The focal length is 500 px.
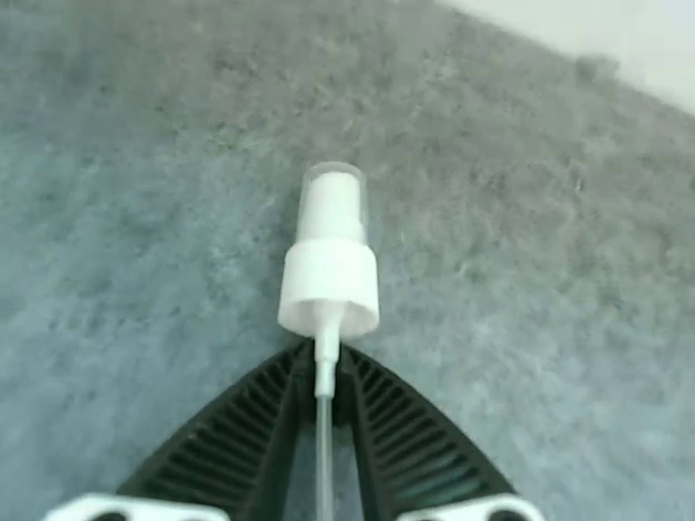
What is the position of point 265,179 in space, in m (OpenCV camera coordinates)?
(-0.020, -0.020, 0.125)

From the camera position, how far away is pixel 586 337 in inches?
4.88

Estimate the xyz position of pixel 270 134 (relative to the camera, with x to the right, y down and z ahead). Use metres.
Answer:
(-0.020, -0.033, 0.130)

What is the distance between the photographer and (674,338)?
12.9 cm

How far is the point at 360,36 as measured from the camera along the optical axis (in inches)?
5.86

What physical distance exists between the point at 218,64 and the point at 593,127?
112 millimetres

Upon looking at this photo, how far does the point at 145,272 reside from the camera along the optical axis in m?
0.112

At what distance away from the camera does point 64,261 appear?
10.9 centimetres

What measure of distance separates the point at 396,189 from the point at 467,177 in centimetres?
2.1

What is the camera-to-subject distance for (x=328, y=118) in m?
0.136

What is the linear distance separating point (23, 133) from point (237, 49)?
0.057 metres

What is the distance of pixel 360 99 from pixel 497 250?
0.185 ft

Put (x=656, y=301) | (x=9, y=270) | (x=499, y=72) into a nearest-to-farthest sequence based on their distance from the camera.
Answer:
(x=9, y=270), (x=656, y=301), (x=499, y=72)

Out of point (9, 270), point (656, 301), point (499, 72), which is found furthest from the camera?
point (499, 72)

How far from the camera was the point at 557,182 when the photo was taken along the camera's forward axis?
0.141 meters

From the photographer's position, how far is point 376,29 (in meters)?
0.151

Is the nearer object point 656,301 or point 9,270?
point 9,270

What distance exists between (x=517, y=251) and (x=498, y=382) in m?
0.035

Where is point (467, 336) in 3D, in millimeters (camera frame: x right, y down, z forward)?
(29, 18, 119)

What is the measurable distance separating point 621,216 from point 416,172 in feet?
0.199

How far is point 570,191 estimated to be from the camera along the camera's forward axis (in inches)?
5.54

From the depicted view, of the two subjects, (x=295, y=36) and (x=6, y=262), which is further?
(x=295, y=36)

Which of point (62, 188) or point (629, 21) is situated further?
point (629, 21)
